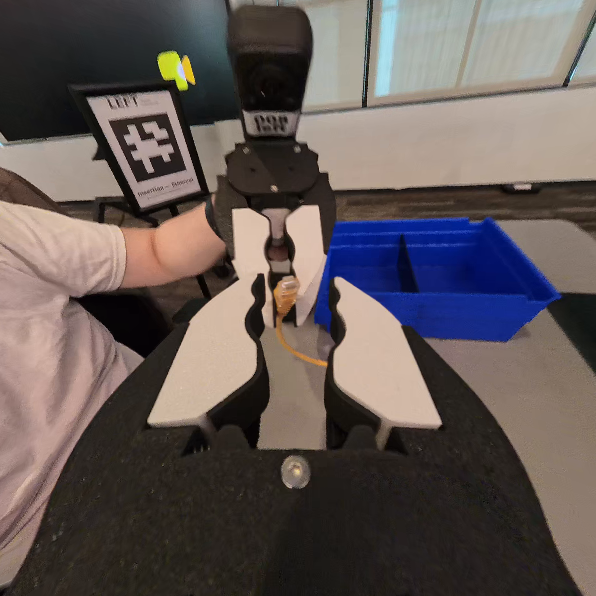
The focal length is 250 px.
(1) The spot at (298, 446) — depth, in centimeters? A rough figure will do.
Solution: Approx. 30 centimeters.
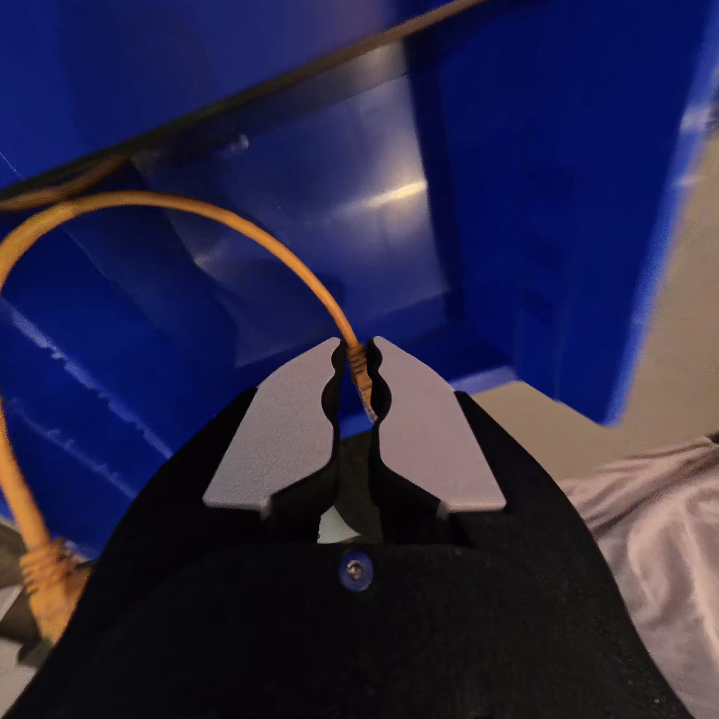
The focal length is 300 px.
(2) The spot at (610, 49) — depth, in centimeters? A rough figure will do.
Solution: Approx. 7 centimeters.
